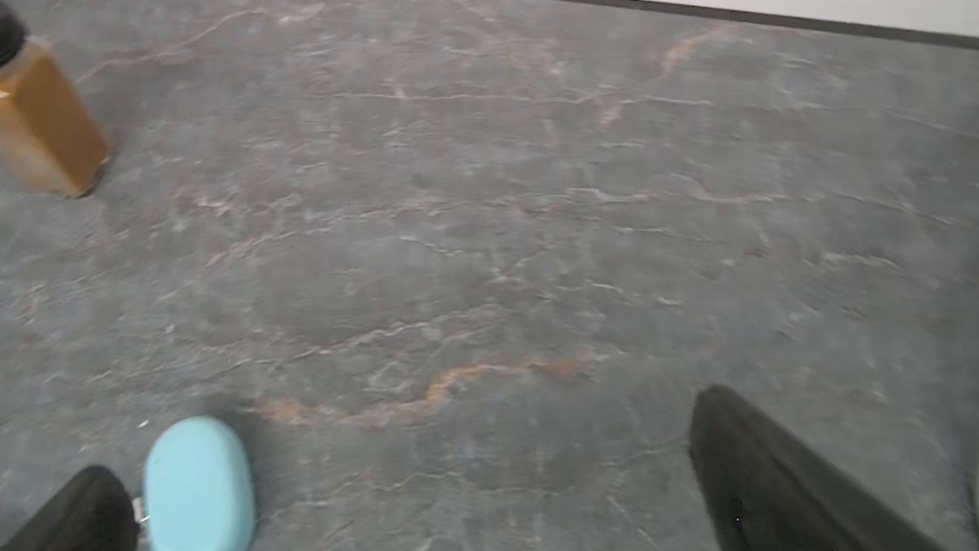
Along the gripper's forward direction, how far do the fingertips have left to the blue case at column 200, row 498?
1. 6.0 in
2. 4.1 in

2

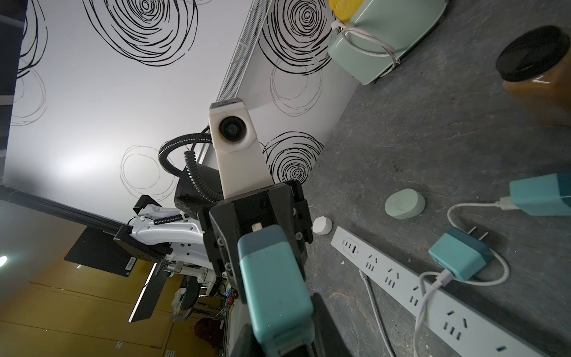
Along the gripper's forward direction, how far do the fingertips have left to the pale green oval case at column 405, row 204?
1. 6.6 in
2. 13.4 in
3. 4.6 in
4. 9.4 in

4

